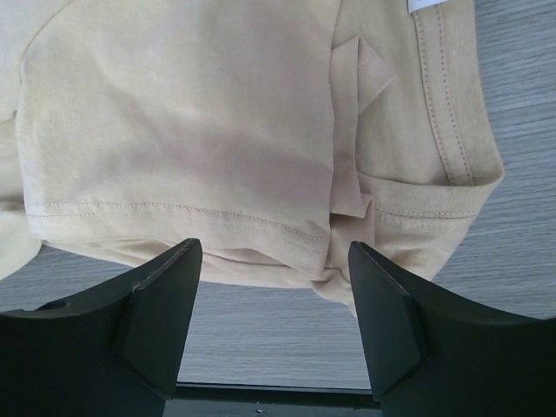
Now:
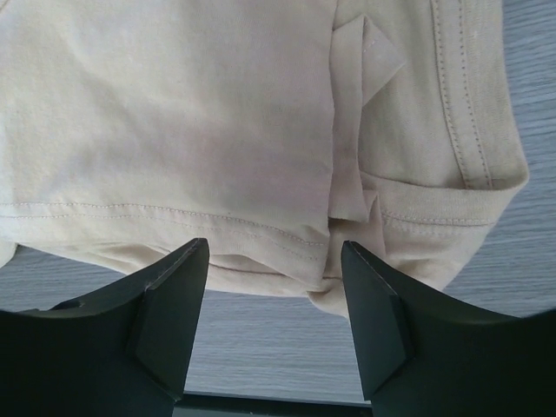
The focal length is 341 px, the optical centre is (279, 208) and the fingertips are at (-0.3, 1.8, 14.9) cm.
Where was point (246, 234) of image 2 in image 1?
[255, 229]
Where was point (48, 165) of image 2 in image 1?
[76, 169]
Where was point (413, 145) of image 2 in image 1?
[404, 148]
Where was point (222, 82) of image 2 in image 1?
[236, 94]
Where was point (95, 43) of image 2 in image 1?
[122, 60]
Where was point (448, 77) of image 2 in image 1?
[432, 89]
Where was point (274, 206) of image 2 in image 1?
[281, 202]
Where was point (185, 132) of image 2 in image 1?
[202, 138]
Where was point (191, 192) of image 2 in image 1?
[206, 191]
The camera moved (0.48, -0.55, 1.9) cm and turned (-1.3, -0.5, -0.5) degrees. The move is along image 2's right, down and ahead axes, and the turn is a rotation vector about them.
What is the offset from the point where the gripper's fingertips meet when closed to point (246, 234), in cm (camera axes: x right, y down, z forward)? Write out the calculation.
Same point in image 1: (255, 229)
Lens distortion: small
Corrected for the turn = (255, 229) rotated by (1.3, 0.5, 0.5) degrees = (258, 221)
Parallax in y = 221 - 234 = -13 px
Pixels from centre = 221 - 208 = 13 px
Depth = (focal length × move down - pixels from centre × move ahead) / parallax = (341 × (-0.55) - 13 × 1.9) / (-13) = (-187.55 - 24.7) / (-13) = -212.25 / (-13) = 16.3 cm
Right of the camera = (x - centre x) × depth / focal length = (246 - 279) × 16.3 / 341 = -1.6 cm
Down from the camera = (y - centre y) × depth / focal length = (234 - 208) × 16.3 / 341 = 1.2 cm
From the fingertips = (right, down, depth) - fingertips = (-1.6, 1.2, 16.3) - (-0.3, 1.8, 14.9) = (-1.3, -0.6, 1.4) cm
Would closing now pinch that exact spot? maybe
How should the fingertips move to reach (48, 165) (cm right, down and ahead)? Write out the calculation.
Same point in image 1: (76, 169)
Lens distortion: small
Corrected for the turn = (76, 169) rotated by (1.3, 0.5, 0.5) degrees = (80, 160)
Parallax in x = 80 - 48 = 32 px
Pixels from centre = 80 - 279 = -199 px
Depth = (focal length × move right - pixels from centre × move ahead) / parallax = (341 × 0.48 - (-199) × 1.9) / 32 = (163.68 - (-378.1)) / 32 = 541.78 / 32 = 16.9 cm
Right of the camera ≈ -11.6 cm
Down from the camera ≈ -2.1 cm
From the fingertips = (right, down, depth) - fingertips = (-11.6, -2.1, 16.9) - (-0.3, 1.8, 14.9) = (-11.3, -3.9, 2.0) cm
Would closing now pinch that exact spot? no
